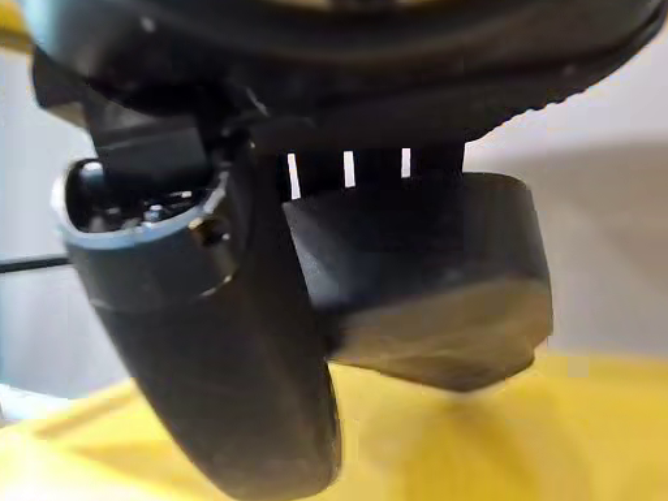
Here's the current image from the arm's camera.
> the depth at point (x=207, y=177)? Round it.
2 inches.
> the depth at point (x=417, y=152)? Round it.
4 inches.
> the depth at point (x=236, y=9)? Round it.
2 inches.
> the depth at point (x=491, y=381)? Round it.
6 inches.
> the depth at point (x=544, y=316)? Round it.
4 inches.
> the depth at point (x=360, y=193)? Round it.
4 inches.
